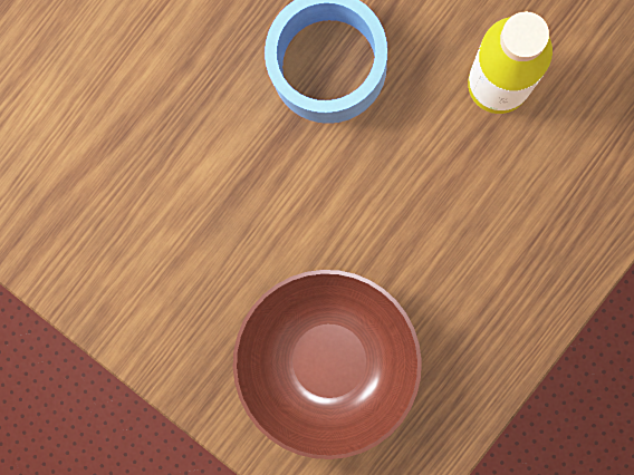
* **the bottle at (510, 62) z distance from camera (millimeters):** 685
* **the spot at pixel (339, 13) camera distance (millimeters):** 800
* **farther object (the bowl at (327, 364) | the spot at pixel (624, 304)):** spot at pixel (624, 304)
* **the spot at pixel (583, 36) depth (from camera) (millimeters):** 809
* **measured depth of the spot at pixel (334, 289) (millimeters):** 787
